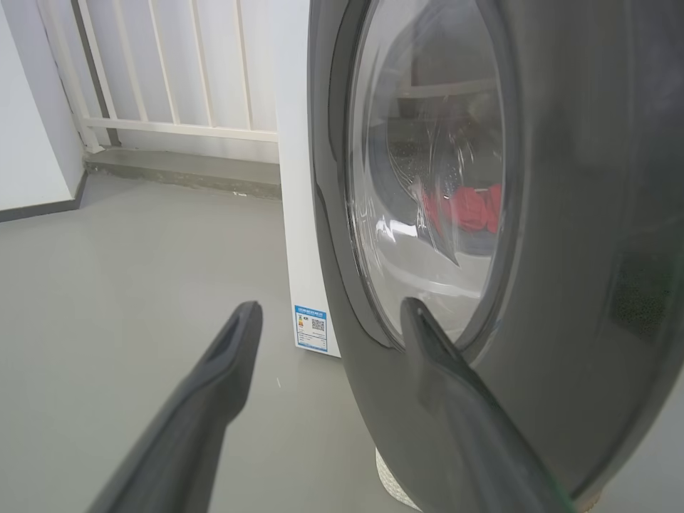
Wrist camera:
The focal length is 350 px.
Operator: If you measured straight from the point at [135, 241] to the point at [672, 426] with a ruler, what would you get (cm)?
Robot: 149.3 centimeters
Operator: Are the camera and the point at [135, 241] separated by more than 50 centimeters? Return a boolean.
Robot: True
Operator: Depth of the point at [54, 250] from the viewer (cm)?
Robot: 112.2 centimeters
